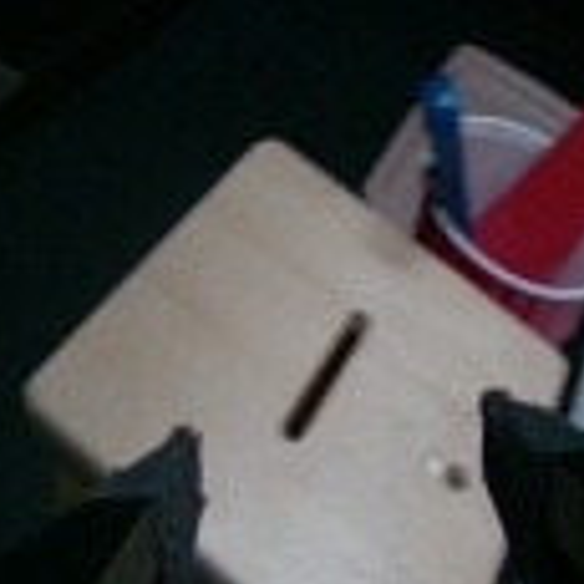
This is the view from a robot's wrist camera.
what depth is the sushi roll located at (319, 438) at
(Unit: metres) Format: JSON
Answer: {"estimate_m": null}
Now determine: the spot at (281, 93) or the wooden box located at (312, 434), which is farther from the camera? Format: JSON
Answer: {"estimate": "spot at (281, 93)"}
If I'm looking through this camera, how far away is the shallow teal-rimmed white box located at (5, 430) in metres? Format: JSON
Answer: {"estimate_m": null}
